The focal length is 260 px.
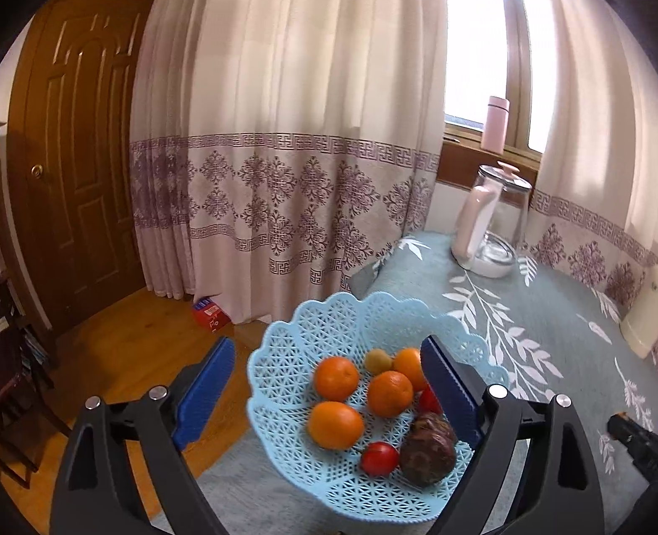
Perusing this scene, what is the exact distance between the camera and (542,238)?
0.483m

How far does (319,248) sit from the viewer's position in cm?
78.0

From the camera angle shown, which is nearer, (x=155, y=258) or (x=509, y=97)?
(x=509, y=97)

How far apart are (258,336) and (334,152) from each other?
0.862 m

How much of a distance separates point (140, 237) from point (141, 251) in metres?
0.089

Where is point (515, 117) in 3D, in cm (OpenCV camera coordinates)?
(56.9, -45.7, 53.3)

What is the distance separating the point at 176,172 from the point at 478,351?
131.3cm

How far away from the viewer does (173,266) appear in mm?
1222

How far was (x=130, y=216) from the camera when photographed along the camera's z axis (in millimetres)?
1198

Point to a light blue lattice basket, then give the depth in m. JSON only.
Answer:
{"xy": [349, 317], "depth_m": 0.258}

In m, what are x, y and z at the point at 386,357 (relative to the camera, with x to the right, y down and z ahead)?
(0.054, 0.085, 0.230)

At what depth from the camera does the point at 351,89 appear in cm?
56.3

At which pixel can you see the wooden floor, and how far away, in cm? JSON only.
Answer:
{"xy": [119, 338], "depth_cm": 102.7}

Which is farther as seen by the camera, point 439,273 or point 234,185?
point 234,185

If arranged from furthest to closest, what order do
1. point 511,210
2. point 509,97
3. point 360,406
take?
1. point 509,97
2. point 511,210
3. point 360,406

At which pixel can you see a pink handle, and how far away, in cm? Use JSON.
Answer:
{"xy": [474, 222], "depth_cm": 36.4}

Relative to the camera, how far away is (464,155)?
1.829 feet

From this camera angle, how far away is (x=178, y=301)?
133.7 cm

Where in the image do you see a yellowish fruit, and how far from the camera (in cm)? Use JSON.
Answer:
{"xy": [378, 361], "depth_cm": 22.9}

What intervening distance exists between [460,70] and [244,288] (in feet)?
3.865

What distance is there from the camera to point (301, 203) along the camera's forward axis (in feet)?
2.526

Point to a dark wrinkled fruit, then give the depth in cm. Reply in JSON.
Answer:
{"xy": [426, 449], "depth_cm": 12.9}
